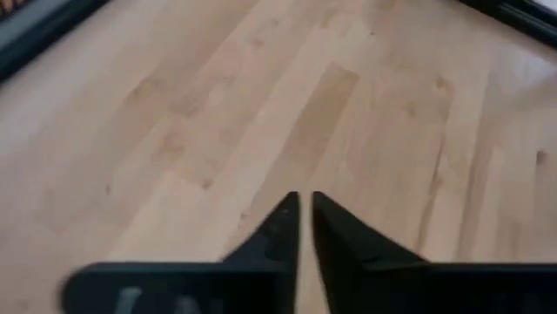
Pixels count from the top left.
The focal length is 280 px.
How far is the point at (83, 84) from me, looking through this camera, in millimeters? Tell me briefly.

The camera is separated from the point at (83, 84) by 327 mm.

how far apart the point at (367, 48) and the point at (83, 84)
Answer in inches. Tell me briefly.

The real-world distance between the point at (367, 48) and the point at (83, 84) is approximately 15.4 in.

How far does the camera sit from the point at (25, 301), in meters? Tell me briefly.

The point at (25, 301) sits 0.239 m from the camera.

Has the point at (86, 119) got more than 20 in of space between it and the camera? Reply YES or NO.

NO

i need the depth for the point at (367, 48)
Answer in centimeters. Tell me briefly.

The range from the camera to the point at (367, 48) is 43.4 cm.

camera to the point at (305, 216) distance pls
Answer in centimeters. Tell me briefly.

Measured from the camera, the point at (305, 216) is 31.2 cm away.

